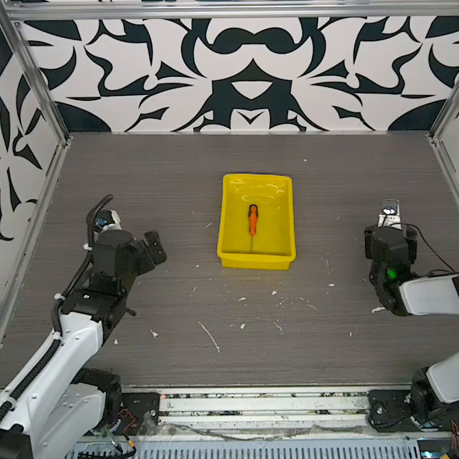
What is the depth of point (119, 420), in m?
0.732
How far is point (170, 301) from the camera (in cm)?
89.7
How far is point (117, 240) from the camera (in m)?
0.655
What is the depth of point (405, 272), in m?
0.750
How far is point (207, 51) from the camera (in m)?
1.069
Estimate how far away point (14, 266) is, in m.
1.010
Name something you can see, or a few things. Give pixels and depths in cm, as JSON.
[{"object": "orange black screwdriver", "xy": [253, 211], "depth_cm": 102.6}, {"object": "yellow plastic bin", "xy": [272, 246], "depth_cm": 99.1}]
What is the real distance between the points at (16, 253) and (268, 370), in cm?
70.5
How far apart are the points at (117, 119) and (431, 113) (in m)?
0.981
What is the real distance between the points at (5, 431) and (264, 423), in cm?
48.5
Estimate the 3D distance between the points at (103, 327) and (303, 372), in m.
0.436
